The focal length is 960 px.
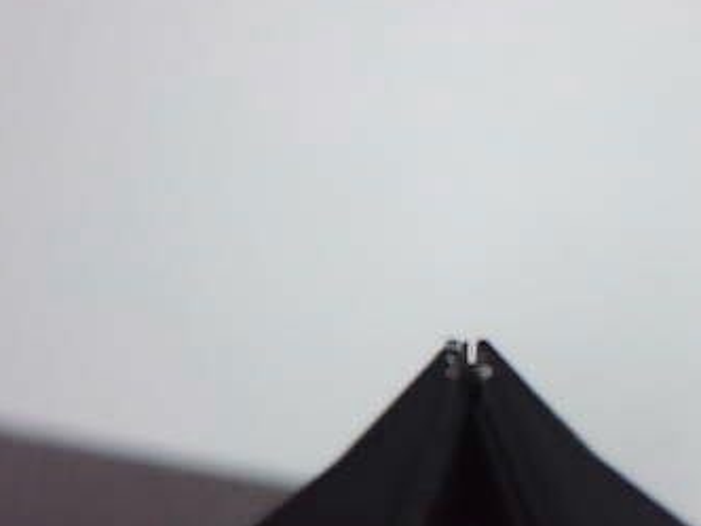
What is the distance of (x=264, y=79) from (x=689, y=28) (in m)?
0.376

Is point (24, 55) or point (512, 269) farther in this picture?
point (512, 269)

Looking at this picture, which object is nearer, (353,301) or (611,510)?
(611,510)

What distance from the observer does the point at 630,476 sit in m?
0.904

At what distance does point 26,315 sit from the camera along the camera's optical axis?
2.590 feet

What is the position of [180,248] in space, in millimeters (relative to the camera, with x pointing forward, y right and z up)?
(798, -136, 13)

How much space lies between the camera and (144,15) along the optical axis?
0.746 m

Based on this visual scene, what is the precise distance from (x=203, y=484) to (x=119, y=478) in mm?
67

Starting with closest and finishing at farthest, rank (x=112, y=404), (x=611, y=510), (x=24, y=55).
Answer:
1. (x=611, y=510)
2. (x=24, y=55)
3. (x=112, y=404)

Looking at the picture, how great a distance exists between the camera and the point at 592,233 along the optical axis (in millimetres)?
847

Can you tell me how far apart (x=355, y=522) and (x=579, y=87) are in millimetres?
772

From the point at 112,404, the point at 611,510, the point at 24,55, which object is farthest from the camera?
the point at 112,404

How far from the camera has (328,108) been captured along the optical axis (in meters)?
0.785

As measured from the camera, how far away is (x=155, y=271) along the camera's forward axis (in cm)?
79.9

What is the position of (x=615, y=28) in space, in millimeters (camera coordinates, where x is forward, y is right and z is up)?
(804, 230, 204)

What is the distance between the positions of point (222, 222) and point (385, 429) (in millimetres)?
702

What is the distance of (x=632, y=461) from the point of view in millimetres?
914

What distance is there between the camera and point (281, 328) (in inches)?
32.61

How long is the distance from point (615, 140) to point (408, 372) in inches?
10.86

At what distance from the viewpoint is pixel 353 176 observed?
0.803m

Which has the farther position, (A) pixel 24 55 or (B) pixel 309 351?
(B) pixel 309 351

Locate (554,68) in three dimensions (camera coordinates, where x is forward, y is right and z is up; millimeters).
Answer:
(805, 175, 168)

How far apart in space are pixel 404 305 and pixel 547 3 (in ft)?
0.947
